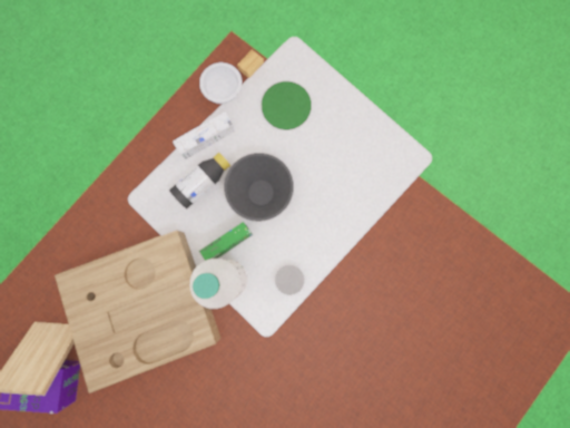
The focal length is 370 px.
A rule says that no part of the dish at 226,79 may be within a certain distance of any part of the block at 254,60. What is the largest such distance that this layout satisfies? 0.3 inches
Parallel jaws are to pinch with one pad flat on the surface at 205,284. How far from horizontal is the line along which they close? 90 degrees
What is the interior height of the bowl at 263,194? 1.9 inches
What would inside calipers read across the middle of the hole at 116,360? 0.9 inches
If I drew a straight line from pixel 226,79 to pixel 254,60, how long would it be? 2.3 inches
